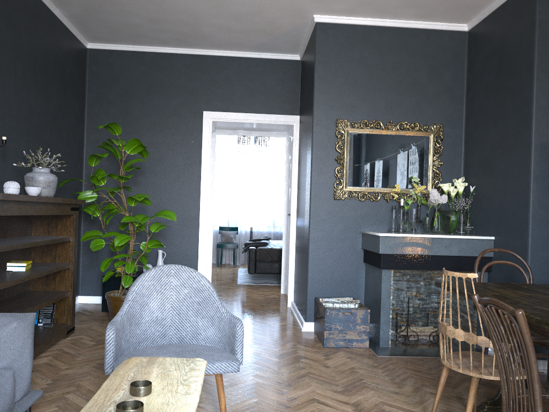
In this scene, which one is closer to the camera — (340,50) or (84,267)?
(340,50)

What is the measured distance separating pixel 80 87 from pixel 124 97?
1.55 ft

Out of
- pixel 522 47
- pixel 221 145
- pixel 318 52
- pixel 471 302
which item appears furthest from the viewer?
pixel 221 145

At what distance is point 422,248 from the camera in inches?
157

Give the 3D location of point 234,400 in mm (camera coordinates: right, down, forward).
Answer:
(-238, 1096, 2791)

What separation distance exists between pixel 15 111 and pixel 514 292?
3838 mm

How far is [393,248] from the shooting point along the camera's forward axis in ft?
13.1

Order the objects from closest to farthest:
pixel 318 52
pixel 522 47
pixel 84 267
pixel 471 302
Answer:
pixel 522 47
pixel 471 302
pixel 318 52
pixel 84 267

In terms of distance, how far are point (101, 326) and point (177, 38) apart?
3.14 meters

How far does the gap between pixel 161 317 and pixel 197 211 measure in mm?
3187

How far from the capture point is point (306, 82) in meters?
5.08

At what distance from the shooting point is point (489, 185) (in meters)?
4.15

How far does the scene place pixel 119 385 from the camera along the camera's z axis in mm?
1497

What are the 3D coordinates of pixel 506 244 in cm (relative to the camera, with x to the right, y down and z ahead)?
(188, 25, 384)

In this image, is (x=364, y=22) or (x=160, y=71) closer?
(x=364, y=22)

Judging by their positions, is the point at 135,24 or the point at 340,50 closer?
the point at 340,50

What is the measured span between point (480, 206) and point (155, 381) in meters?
3.60

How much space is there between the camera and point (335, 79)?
15.0 feet

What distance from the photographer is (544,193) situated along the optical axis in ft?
11.7

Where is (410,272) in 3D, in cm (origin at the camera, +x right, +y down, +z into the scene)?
(131, 56, 457)

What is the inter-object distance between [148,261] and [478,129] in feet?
12.5

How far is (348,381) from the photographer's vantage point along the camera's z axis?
10.4 feet

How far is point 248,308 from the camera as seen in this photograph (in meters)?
5.51
